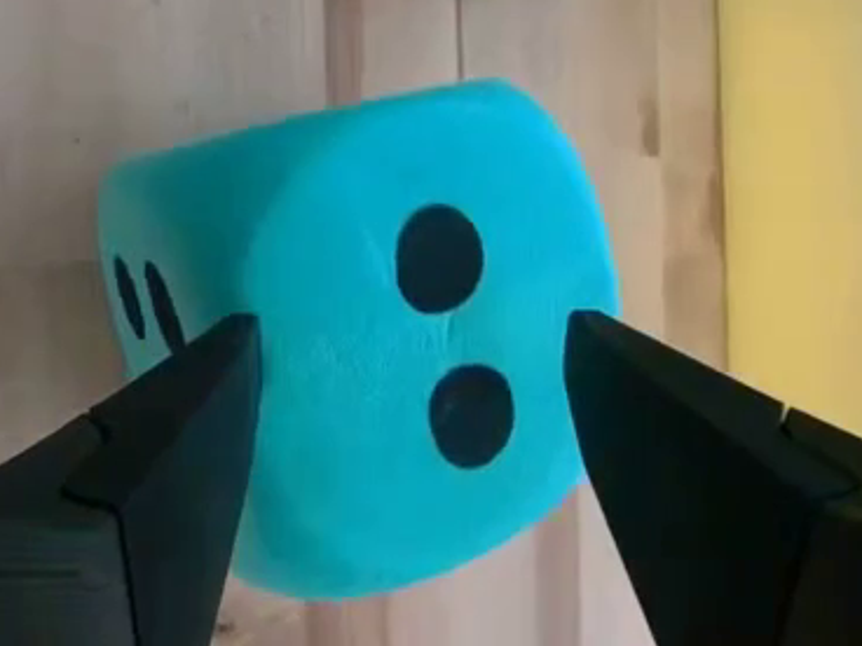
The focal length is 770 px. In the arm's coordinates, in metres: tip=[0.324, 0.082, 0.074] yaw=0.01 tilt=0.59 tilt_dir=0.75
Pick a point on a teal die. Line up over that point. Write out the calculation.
Teal die: at (361, 373)
Going straight down, the gripper lands at: (379, 348)
Error right in the image ≈ -0.003 m
Error up in the image ≈ -0.004 m
Image right, in the arm's axes = (cos(yaw), sin(yaw)) = (cos(0.01), sin(0.01)) = (1.000, 0.010)
Image up, in the arm's axes = (-sin(yaw), cos(yaw)) = (-0.010, 1.000)
Move = error right * image right + error up * image up = -0.003 * (1.000, 0.010) + (-0.004) * (-0.010, 1.000) = (-0.003, -0.004) m
Target = tip + move = (0.324, 0.082) + (-0.003, -0.004) = (0.321, 0.078) m
Distance to move = sqrt((-0.003)^2 + (-0.004)^2) = 0.005 m
Lined up already (within 0.02 m)? 0.005 < 0.02, so yes
